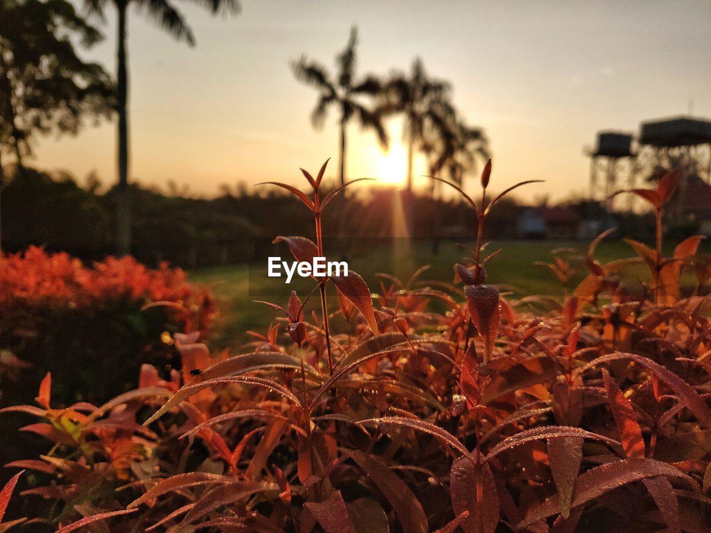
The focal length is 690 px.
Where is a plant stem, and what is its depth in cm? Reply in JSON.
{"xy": [322, 283], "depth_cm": 31.9}
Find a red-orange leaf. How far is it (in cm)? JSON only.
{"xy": [624, 418], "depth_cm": 31.4}
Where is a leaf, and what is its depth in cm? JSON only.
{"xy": [218, 382], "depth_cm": 31.3}
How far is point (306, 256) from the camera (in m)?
0.342
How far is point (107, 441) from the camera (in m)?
0.442
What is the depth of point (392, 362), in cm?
42.1
